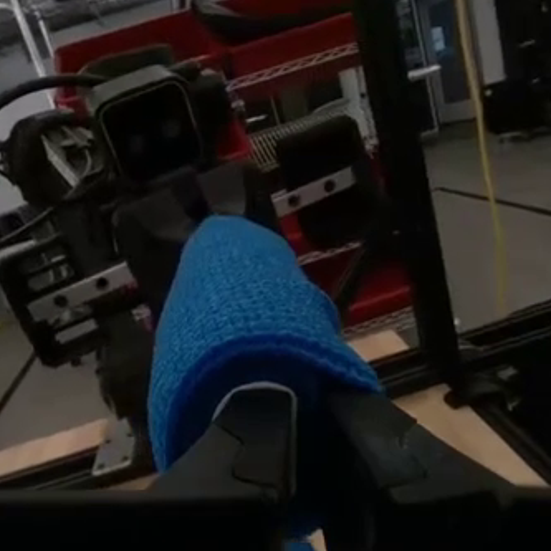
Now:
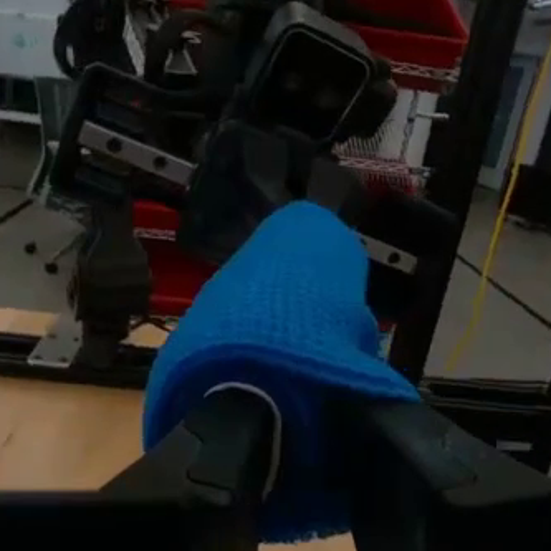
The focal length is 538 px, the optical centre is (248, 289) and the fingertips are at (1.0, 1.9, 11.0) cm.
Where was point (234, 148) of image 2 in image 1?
[136, 226]
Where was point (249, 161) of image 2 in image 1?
[151, 226]
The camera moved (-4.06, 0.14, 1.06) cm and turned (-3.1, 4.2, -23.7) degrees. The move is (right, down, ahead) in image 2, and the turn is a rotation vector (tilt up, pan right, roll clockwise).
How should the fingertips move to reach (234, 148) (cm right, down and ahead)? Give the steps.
Same point in image 1: (136, 226)
Lens distortion: small
Corrected for the turn = (136, 226) rotated by (3.1, -4.2, 23.7) degrees = (136, 147)
Shift in x = 136 − 234 = -98 px
Pixels from centre = 136 − 248 = -112 px
Depth = (focal length × move right − pixels from centre × move ahead) ÷ shift = (538 × (-4.06) − (-112) × 1.06) ÷ (-98) = (-2184.28 − (-118.72)) ÷ (-98) = -2065.56 ÷ (-98) = 21.1 cm
Right of the camera = (x − centre x) × depth ÷ focal length = (234 − 248) × 21.1 ÷ 538 = -0.5 cm
Down from the camera = (y − centre y) × depth ÷ focal length = (148 − 289) × 21.1 ÷ 538 = -5.5 cm
From the fingertips = (right, down, depth) − fingertips = (-0.5, -5.5, 21.1) − (1.0, 1.9, 11.0) = (-1.5, -7.4, 10.1) cm
Would closing now pinch that exact spot? no
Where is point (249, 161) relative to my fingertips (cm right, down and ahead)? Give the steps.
Same point in image 1: (151, 226)
Lens distortion: small
Corrected for the turn = (151, 226) rotated by (3.1, -4.2, 23.7) degrees = (150, 153)
Shift in x = 150 − 249 = -99 px
Pixels from centre = 150 − 248 = -98 px
Depth = (focal length × move right − pixels from centre × move ahead) ÷ shift = (538 × (-4.06) − (-98) × 1.06) ÷ (-99) = (-2184.28 − (-103.88)) ÷ (-99) = -2080.4 ÷ (-99) = 21.0 cm
Right of the camera = (x − centre x) × depth ÷ focal length = (249 − 248) × 21.0 ÷ 538 = 0.0 cm
Down from the camera = (y − centre y) × depth ÷ focal length = (161 − 289) × 21.0 ÷ 538 = -5.0 cm
From the fingertips = (right, down, depth) − fingertips = (0.0, -5.0, 21.0) − (1.0, 1.9, 11.0) = (-1.0, -6.9, 10.0) cm
Would closing now pinch that exact spot? no
